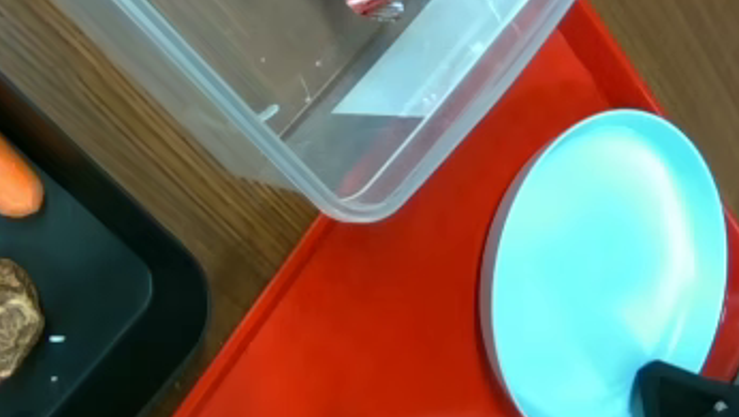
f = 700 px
Q: Given 20 inches, is the spot at pixel [554, 315] nearer the camera than that? (yes/no)
A: Yes
Q: How much further away from here is the spot at pixel [233, 285] than the spot at pixel [5, 298]? Measure in inches.
A: 2.8 inches
Q: Camera-to-spot at pixel [590, 78] range? Measure in inches.
A: 15.3 inches
Q: How far do you reckon the spot at pixel [526, 176] is from the spot at pixel [206, 302]? Measure in inches.
A: 7.3 inches
Q: Tell me the distance from the viewpoint to the spot at pixel [526, 176]. Measure in inches.
A: 14.0 inches
Q: Camera-to-spot at pixel [206, 302] range? Measure in inches.
A: 9.4 inches
Q: From the camera's point of view, is the spot at pixel [129, 135] more than 20 inches away? (yes/no)
A: No
